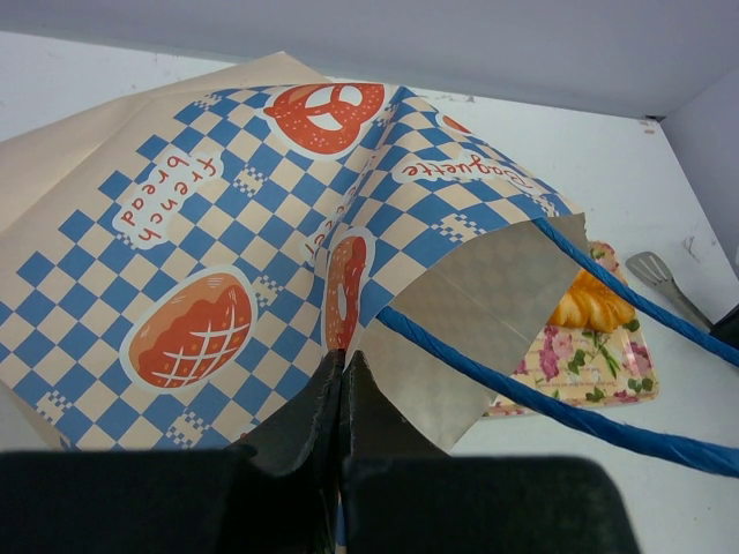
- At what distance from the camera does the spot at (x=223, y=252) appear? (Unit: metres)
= 0.204
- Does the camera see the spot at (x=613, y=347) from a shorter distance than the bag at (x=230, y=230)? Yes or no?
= no
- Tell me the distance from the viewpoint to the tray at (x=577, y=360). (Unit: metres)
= 0.525
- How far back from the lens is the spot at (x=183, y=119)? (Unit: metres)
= 0.227
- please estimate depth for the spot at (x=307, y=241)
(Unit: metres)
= 0.205
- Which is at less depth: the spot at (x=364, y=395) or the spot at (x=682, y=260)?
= spot at (x=364, y=395)
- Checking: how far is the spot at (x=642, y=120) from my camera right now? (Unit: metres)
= 0.814
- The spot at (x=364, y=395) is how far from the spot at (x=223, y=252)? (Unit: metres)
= 0.126
